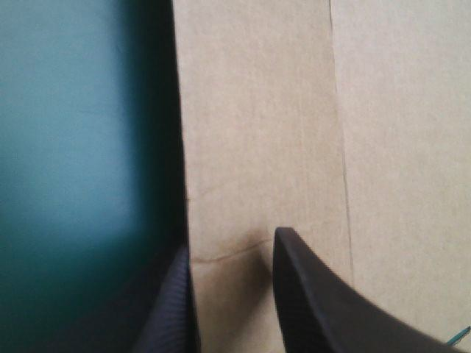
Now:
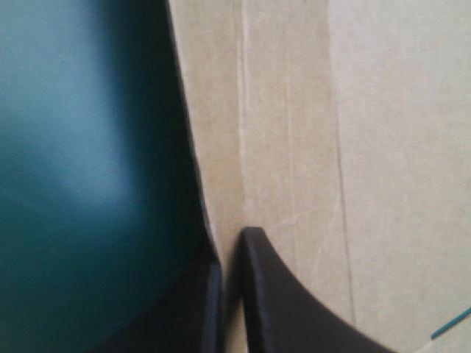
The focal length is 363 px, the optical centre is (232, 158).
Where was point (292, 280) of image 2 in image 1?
on the gripper
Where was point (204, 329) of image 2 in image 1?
on the gripper
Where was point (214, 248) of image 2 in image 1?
on the gripper
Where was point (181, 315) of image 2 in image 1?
on the gripper
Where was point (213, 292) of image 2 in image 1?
on the gripper
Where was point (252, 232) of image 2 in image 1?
on the gripper
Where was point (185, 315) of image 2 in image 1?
on the gripper
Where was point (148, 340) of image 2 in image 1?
on the gripper
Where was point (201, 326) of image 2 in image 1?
on the gripper
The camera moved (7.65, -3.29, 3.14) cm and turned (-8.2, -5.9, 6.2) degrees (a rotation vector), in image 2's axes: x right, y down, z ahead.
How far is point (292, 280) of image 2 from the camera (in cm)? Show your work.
Same point in image 1: it moves with the camera, so can't triangulate
Depth ≈ 8.4 cm
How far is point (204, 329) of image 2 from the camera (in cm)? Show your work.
Same point in image 1: it moves with the camera, so can't triangulate
Depth ≈ 6.5 cm
